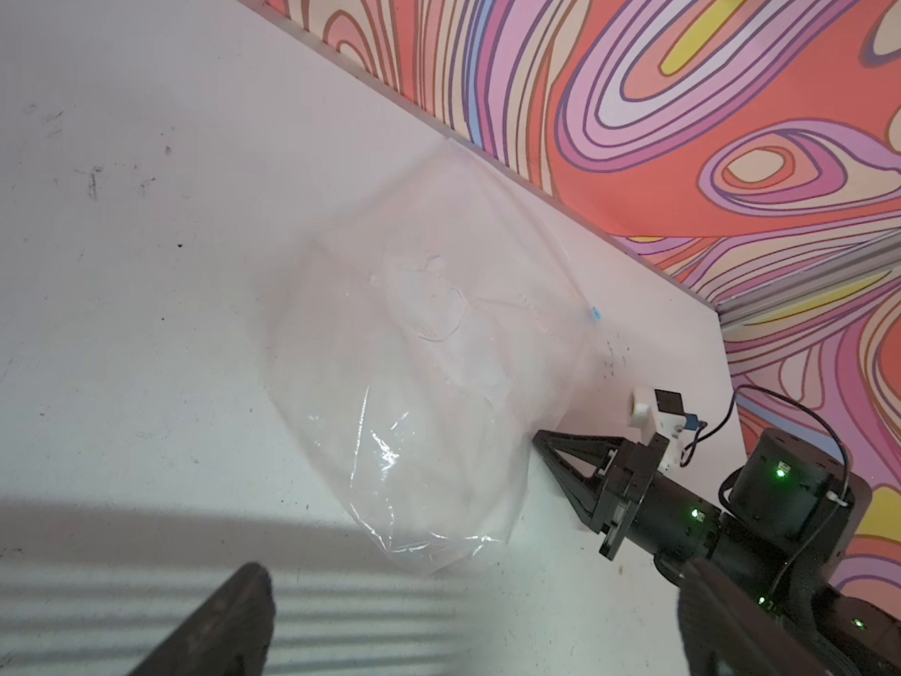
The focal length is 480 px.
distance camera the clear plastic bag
40.4 cm.

